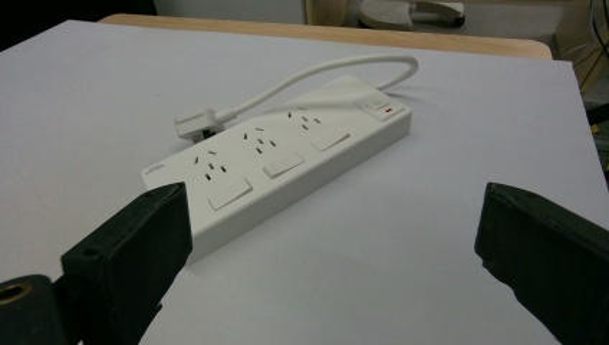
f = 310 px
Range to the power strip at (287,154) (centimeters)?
Approx. 23.8 cm.
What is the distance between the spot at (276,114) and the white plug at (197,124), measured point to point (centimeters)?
Approx. 6.8 cm.
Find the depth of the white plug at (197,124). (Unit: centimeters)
Approx. 26.5 cm.
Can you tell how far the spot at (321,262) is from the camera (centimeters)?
Approx. 20.1 cm.
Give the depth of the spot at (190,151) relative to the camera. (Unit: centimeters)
Approx. 25.2 cm.
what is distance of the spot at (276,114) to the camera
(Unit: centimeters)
Approx. 27.5 cm.
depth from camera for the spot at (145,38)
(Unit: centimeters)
Approx. 49.6 cm.
